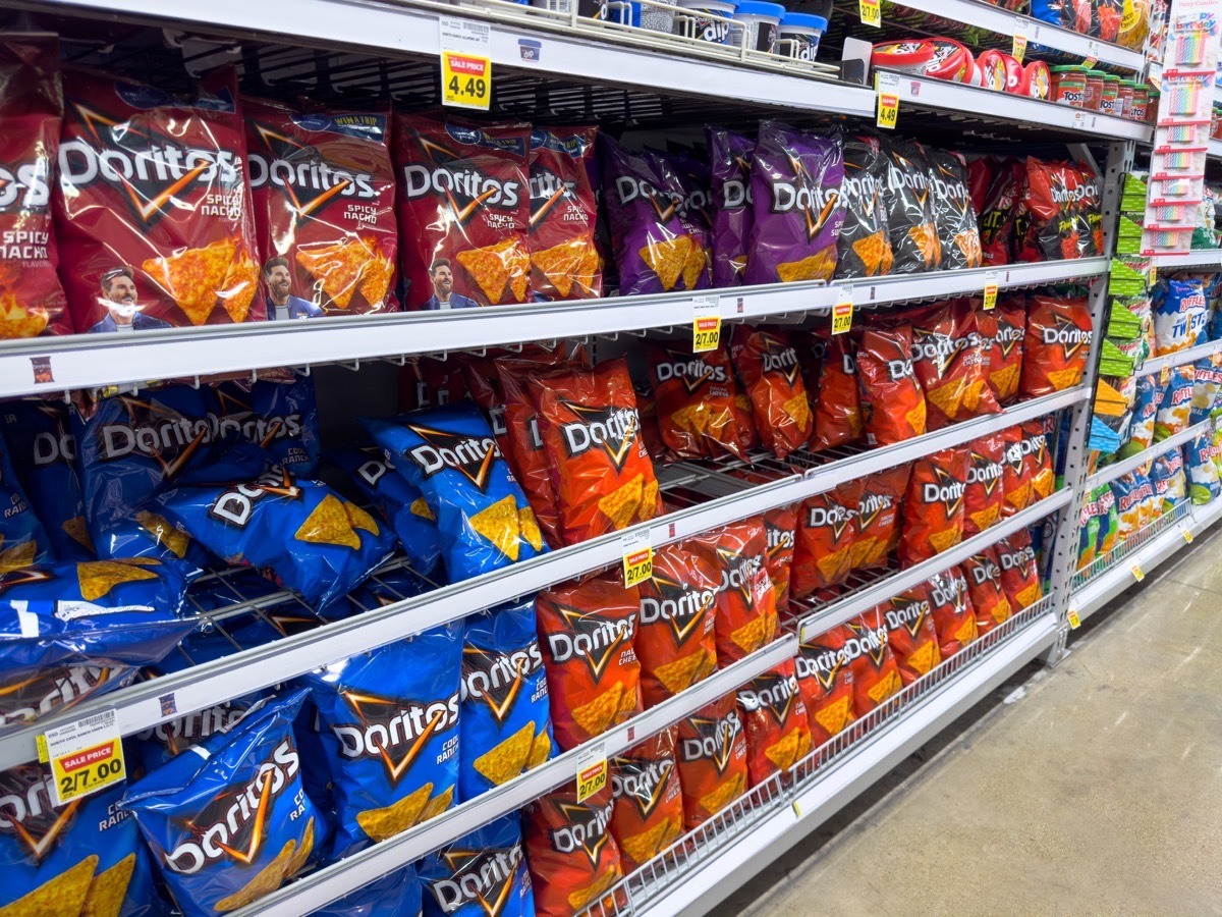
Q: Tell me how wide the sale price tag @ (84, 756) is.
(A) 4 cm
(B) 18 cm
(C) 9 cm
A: (C)
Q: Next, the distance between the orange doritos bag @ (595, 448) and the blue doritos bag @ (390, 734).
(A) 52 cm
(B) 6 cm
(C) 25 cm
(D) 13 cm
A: (A)
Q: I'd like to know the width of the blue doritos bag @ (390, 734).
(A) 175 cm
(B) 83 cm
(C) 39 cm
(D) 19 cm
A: (D)
